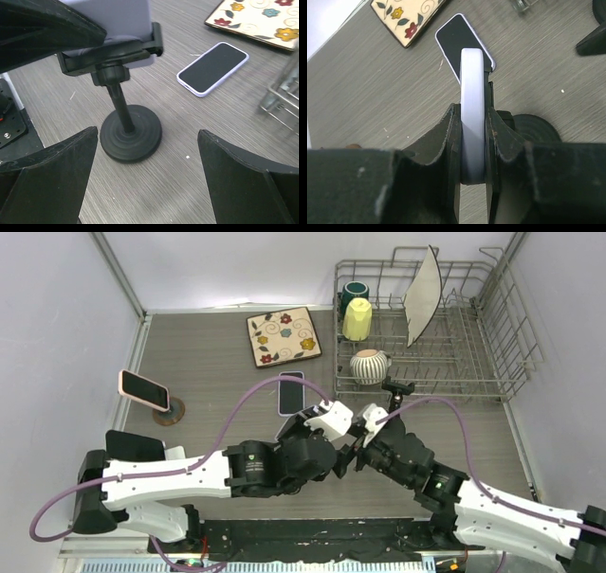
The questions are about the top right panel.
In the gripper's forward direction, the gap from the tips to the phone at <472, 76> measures 0.6 cm.
